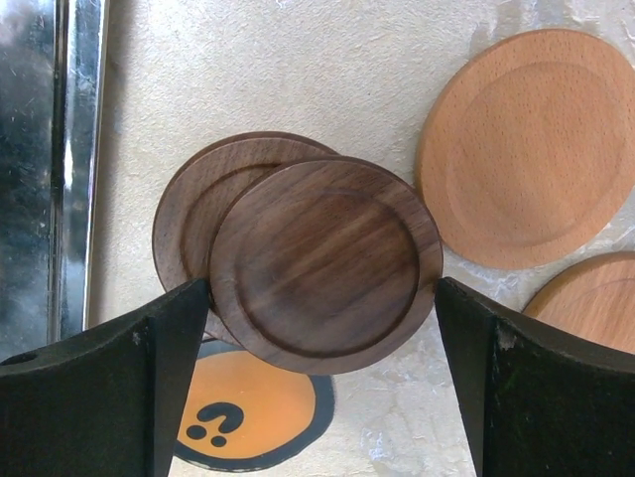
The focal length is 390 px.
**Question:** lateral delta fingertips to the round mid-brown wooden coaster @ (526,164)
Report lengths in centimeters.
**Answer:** 7.9cm to the right to line up with the round mid-brown wooden coaster @ (526,164).

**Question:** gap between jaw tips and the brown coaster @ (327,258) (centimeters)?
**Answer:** Around 1.3cm, I'd say.

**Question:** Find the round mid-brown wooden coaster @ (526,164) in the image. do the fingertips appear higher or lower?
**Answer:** In the image, the fingertips appear lower than the round mid-brown wooden coaster @ (526,164).

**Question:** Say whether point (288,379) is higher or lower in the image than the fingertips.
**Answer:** In the image, point (288,379) appears lower than the fingertips.

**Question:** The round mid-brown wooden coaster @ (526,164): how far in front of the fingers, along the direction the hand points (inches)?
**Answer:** 1.4in.

